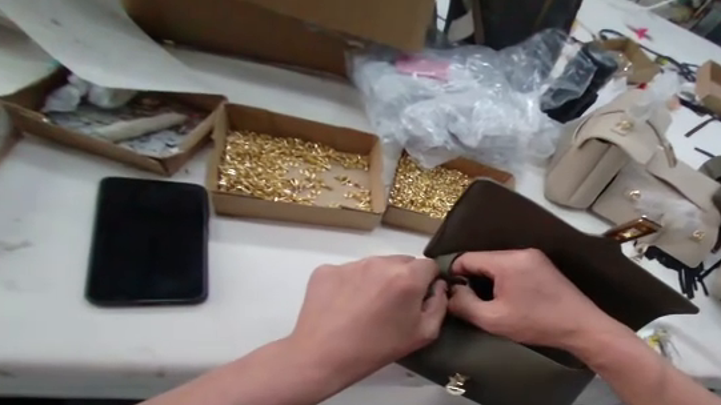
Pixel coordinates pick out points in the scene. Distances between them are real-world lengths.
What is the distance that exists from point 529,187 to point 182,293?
489 millimetres

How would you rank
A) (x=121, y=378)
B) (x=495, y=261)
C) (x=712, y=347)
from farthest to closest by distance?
(x=712, y=347), (x=121, y=378), (x=495, y=261)

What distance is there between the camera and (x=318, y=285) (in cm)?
30.2

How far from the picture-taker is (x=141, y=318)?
384 millimetres

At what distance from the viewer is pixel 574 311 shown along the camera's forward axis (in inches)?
10.26

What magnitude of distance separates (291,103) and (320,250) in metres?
0.249

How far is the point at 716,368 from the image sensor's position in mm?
431

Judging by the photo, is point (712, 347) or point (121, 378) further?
point (712, 347)

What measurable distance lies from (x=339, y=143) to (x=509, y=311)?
1.227 ft

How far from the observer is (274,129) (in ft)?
1.904

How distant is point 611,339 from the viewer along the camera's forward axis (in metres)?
0.241

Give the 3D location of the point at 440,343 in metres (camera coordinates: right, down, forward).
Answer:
(0.059, 0.147, 0.316)

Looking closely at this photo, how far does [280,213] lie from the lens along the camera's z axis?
0.482 metres

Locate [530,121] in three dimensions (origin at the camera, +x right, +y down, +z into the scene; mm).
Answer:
(220, -141, 578)

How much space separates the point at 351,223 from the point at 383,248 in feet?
0.162

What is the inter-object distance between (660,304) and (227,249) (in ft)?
1.338

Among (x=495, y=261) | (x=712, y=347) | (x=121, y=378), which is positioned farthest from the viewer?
(x=712, y=347)

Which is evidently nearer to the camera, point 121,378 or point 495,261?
point 495,261

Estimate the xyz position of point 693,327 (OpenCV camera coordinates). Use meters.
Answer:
(0.485, 0.223, 0.489)

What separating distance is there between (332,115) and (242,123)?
0.103 metres

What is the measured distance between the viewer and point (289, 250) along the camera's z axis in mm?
471

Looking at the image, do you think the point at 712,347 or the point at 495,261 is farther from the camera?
the point at 712,347

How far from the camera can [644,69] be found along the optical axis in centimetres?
100.6
